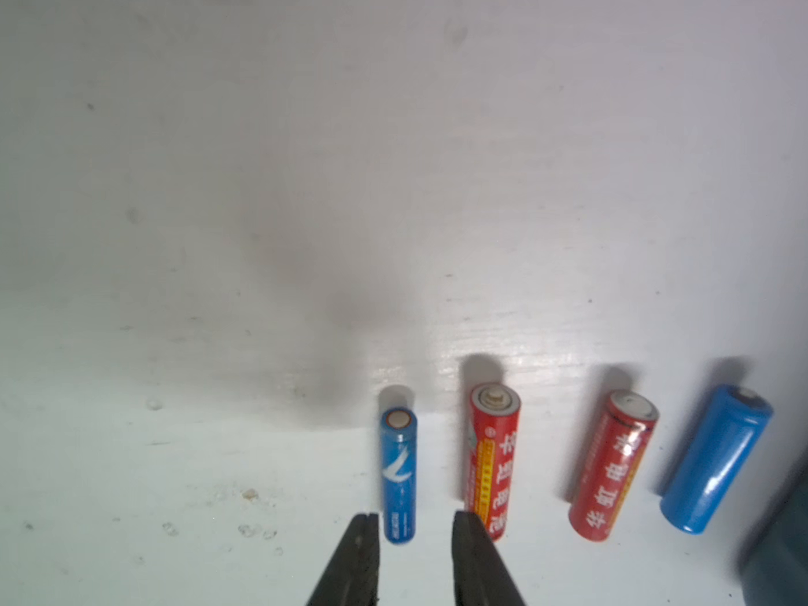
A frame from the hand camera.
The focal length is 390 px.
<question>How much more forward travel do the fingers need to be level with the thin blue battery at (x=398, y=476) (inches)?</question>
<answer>0.5 inches.</answer>
